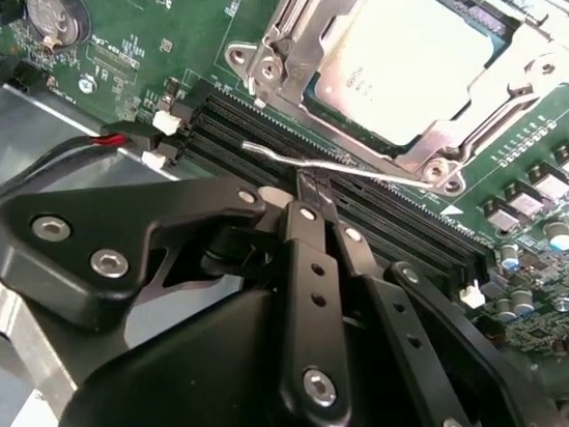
Input: I want to know how far the cpu seen at <413, 61> is from the camera. Use centimeters. No need to be exact. Reply in plain English.
Output: Roughly 12 cm.
Input: Depth estimate for the closed cover seen at <283, 40>, please. Use centimeters. No need to be exact. Reply in plain English.
Output: The camera is 13 cm from the closed cover seen at <283, 40>.
Input: depth from camera for the surface at <13, 142>
Use centimeters. No need to be exact. Reply in plain English.
Output: 16 cm from the camera.
Input: The thin lever seen at <335, 165> from the closed cover seen at <283, 40>, distance, in centimeters? No need to be exact. Reply in plain English.
Output: It comes to 5 cm.
Input: What is the depth value of the thin lever seen at <335, 165>, in centimeters? No need to be exact. Reply in plain English.
Output: Roughly 16 cm from the viewpoint.
Input: So how far away from us is the surface at <10, 184> in this picture, in centimeters? No need to be exact. Reply in plain English.
Output: I'd say 13 cm.
Input: Identify whichever of the surface at <211, 380> and the surface at <343, 123> lies farther from the camera. Reply in plain English.
Output: The surface at <343, 123>, I'd say.
Input: i need the depth for the surface at <363, 167>
Use centimeters. No need to be exact. Reply in plain English.
Output: Around 16 cm.
